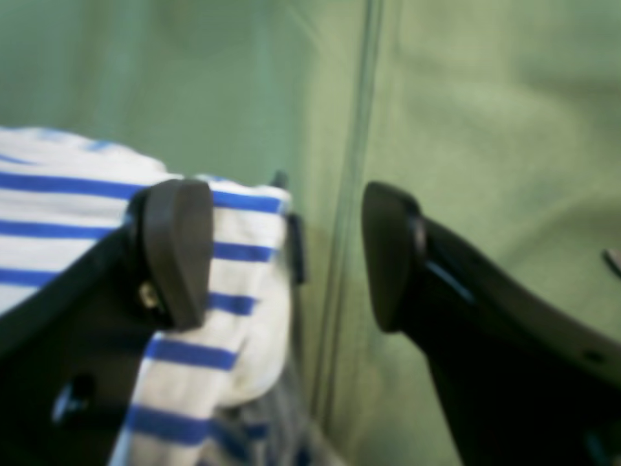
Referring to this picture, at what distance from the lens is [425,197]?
17.0cm

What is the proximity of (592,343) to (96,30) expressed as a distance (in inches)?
8.53

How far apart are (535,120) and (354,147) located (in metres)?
0.092

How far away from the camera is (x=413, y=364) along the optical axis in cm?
15.8

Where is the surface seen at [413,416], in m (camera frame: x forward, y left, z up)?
(0.155, -0.044, -0.079)

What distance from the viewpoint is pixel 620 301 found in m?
0.173

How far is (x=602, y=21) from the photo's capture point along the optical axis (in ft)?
0.632

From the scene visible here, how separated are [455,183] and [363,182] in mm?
44

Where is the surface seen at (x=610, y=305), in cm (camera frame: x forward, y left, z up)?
(17.2, -13.9, -3.3)

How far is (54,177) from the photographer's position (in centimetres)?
15.0

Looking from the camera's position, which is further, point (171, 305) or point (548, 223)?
point (548, 223)

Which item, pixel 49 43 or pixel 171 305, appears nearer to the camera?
pixel 171 305

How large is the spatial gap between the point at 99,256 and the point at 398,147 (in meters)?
0.139

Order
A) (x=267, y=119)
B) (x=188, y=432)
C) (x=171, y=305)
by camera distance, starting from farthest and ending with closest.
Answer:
(x=267, y=119), (x=188, y=432), (x=171, y=305)

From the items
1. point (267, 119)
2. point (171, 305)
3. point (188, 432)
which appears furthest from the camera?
point (267, 119)

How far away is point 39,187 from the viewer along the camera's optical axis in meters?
0.150

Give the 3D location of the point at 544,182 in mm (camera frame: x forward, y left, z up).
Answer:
(178, -112, 24)

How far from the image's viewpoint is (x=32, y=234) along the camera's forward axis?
14.7cm

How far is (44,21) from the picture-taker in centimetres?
16.3

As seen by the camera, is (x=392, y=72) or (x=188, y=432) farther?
(x=392, y=72)

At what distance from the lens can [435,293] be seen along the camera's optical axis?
78mm

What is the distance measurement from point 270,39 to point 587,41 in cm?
16.3
